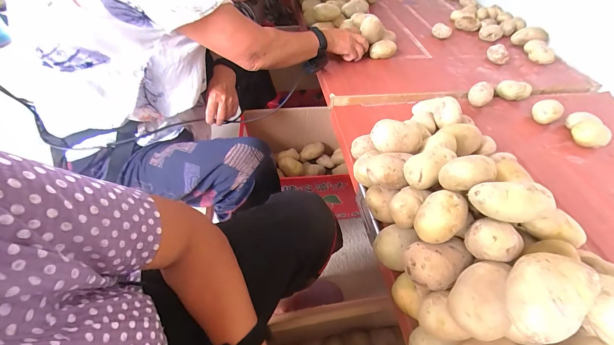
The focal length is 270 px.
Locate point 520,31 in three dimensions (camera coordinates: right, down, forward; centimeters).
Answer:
(69.2, -45.6, 86.6)

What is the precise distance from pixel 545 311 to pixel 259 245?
31.3cm

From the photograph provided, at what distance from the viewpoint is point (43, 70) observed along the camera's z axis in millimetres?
453

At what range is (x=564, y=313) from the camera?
0.713 ft

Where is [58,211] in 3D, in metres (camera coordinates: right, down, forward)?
(-0.180, 0.028, 0.194)

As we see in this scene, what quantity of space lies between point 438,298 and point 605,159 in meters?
0.58

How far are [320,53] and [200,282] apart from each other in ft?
1.79

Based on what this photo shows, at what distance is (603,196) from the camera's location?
500 mm

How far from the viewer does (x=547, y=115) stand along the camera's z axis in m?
0.60

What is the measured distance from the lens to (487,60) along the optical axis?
31.46 inches

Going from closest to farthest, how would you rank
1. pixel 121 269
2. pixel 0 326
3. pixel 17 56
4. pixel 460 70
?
pixel 0 326, pixel 121 269, pixel 17 56, pixel 460 70

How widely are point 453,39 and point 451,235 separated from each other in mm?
857

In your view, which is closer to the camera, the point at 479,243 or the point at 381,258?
the point at 479,243

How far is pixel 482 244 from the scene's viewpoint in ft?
0.94

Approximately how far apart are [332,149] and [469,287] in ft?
2.42

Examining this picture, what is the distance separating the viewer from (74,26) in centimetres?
42.5

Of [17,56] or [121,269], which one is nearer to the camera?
[121,269]

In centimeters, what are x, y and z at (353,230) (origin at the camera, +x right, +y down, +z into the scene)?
(15.3, 19.2, 88.1)

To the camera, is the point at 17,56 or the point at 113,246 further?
the point at 17,56

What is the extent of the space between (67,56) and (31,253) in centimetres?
42.8

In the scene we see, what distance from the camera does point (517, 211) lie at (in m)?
0.27

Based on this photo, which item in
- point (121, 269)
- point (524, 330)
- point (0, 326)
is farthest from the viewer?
point (121, 269)

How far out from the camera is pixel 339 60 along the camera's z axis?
2.330 feet
